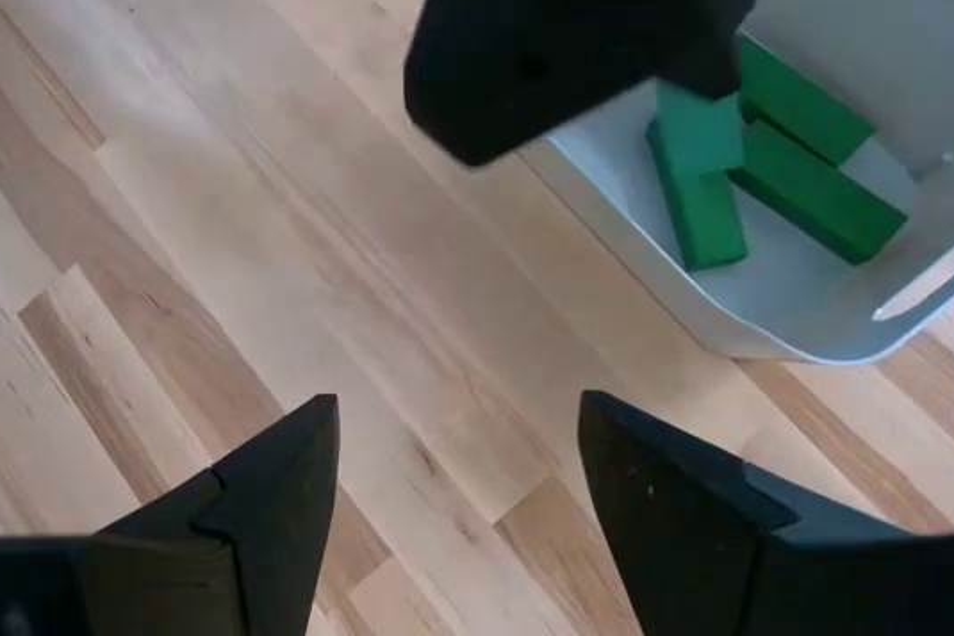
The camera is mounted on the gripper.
Prompt: How far ahead along the tool axis is the green block at (821, 200) from the TCP in cm? No need to be exact. Answer in JSON.
Response: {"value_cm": 16}

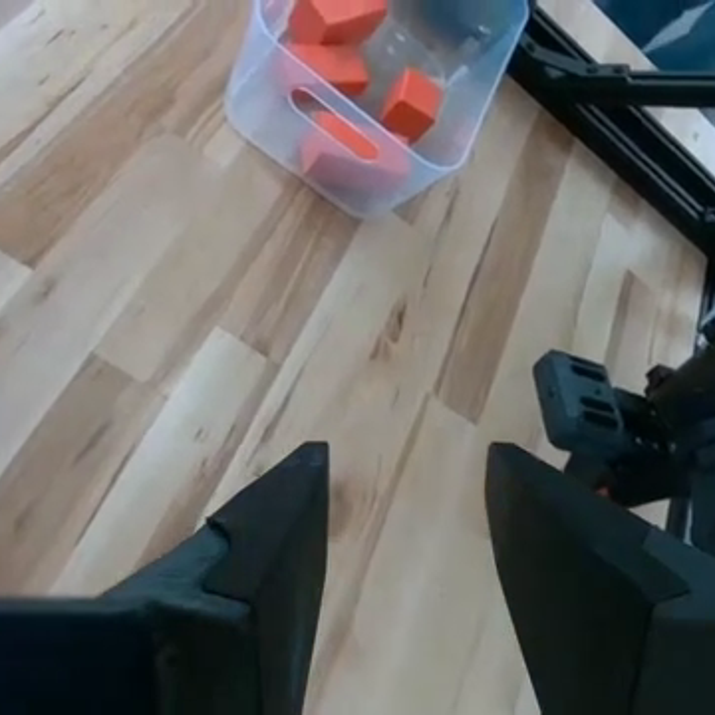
Prompt: How far ahead along the tool axis is the orange-coral cube block at (416, 98) from the TCP in cm? No need to be exact. Answer in JSON.
Response: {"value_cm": 37}

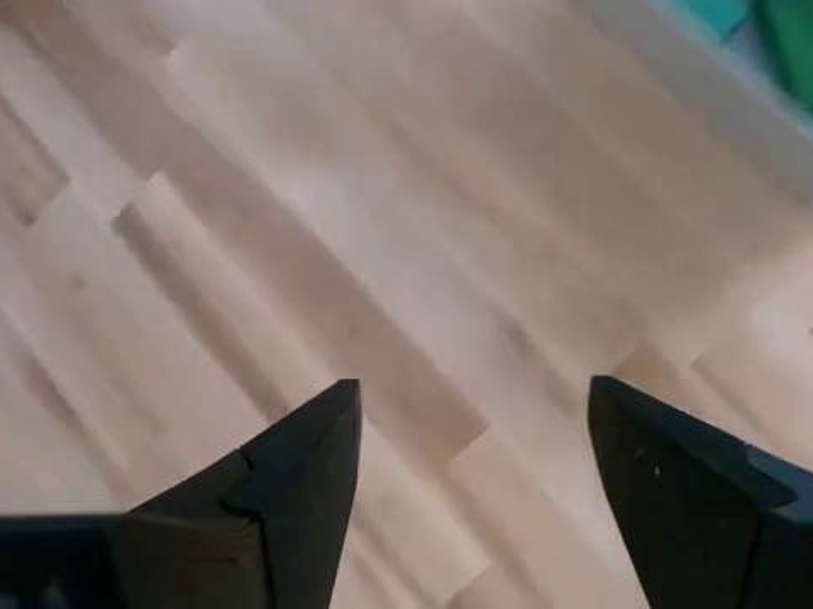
Prompt: How far ahead along the tool axis is the green block at (808, 78) from the TCP in cm? No need to be exact. Answer in JSON.
Response: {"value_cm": 16}

